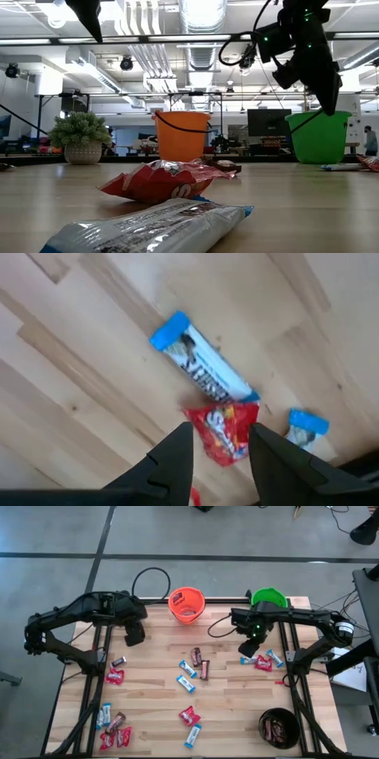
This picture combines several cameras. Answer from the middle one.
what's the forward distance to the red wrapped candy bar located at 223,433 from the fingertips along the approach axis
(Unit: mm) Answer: 92 mm
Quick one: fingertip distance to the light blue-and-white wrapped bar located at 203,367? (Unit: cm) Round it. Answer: 10 cm
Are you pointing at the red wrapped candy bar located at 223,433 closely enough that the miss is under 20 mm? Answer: no
